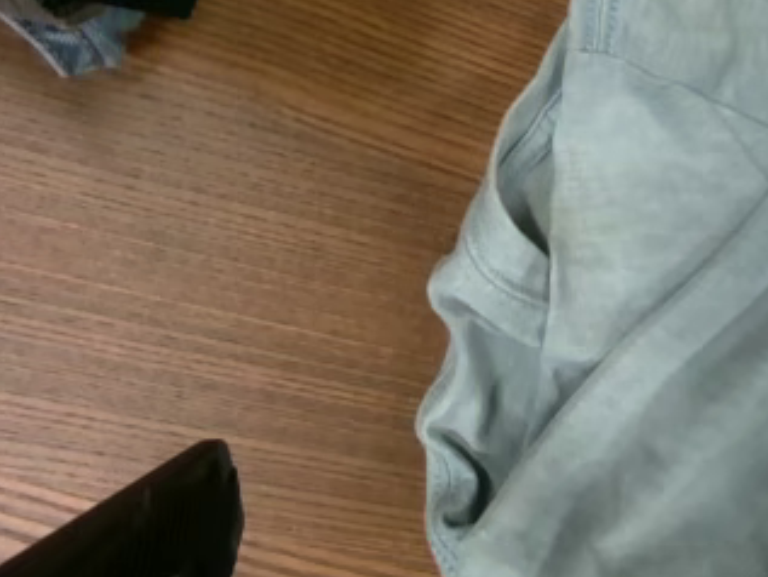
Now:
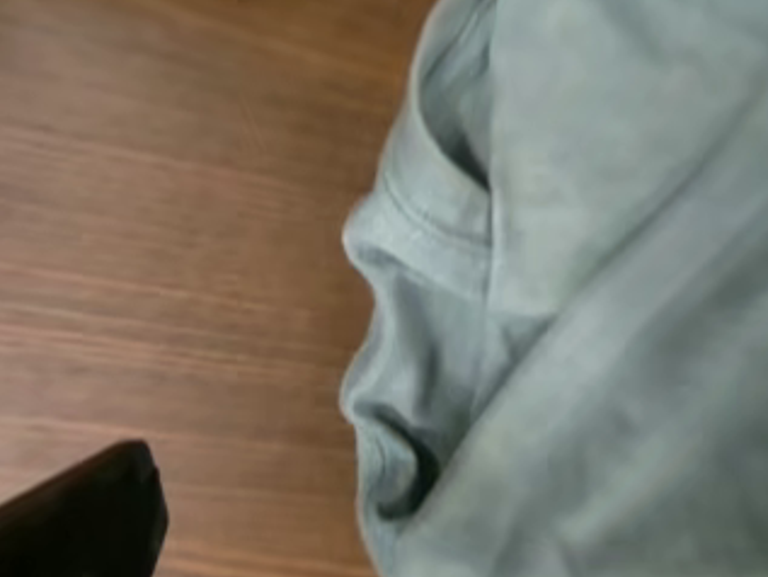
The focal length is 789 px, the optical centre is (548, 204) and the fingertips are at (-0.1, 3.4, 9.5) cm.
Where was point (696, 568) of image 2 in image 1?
out of view
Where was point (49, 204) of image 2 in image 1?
[196, 251]
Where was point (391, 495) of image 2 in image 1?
[455, 507]
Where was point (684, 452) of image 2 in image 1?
[706, 484]
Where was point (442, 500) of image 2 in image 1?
[497, 514]
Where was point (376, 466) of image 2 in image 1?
[443, 482]
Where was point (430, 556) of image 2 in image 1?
[485, 560]
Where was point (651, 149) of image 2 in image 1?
[684, 225]
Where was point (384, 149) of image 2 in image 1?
[465, 217]
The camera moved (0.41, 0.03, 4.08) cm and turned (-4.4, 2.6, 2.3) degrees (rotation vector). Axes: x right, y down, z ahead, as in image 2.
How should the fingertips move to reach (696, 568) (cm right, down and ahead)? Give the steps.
Match in image 1: out of view, so can't triangulate
Depth ≈ 19.9 cm
Right of the camera = (x − centre x) × depth / focal length = (696 − 548) × 19.9 / 789 = 3.7 cm
Down from the camera = (y − centre y) × depth / focal length = (568 − 204) × 19.9 / 789 = 9.2 cm
From the fingertips = (right, down, depth) − fingertips = (3.7, 9.2, 19.9) − (-0.1, 3.4, 9.5) = (3.8, 5.8, 10.4) cm
Between the fingers? no
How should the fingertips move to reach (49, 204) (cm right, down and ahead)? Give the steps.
Match in image 1: (196, 251)
Lens distortion: small
Corrected for the turn = (196, 251) rotated by (4.4, -2.6, -2.3) degrees = (154, 206)
Disparity in x = 154 − 49 = 105 px
Pixels from centre = 154 − 548 = -394 px
Depth = (focal length × move right − pixels from centre × move ahead) / disparity = (789 × 0.41 − (-394) × 4.08) / 105 = (323.49 − (-1607.52)) / 105 = 1931.01 / 105 = 18.4 cm
Right of the camera ≈ -11.8 cm
Down from the camera ≈ 0.0 cm
From the fingertips = (right, down, depth) − fingertips = (-11.8, 0.0, 18.4) − (-0.1, 3.4, 9.5) = (-11.7, -3.4, 8.9) cm
Between the fingers? no
